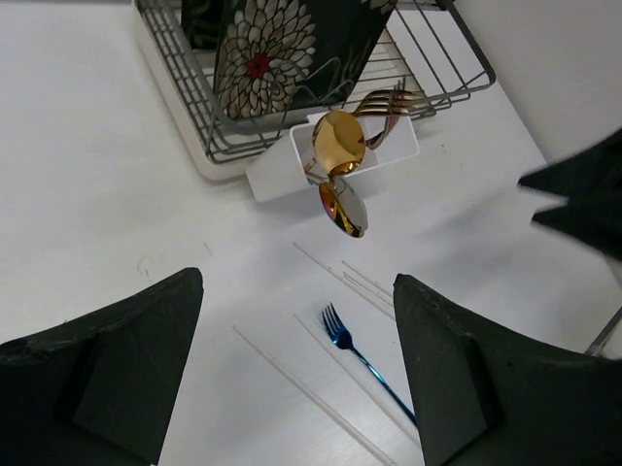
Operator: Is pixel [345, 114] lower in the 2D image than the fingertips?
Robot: No.
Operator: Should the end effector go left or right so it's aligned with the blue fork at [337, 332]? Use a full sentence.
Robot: Compared with the jaws, the blue fork at [337, 332] is off to the right.
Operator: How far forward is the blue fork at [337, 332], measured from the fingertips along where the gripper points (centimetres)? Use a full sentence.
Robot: In the gripper's forward direction, the gap from the tips to the blue fork at [337, 332] measures 11 centimetres.
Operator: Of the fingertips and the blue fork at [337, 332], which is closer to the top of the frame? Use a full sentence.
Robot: The fingertips are closer to the top edge than the blue fork at [337, 332].
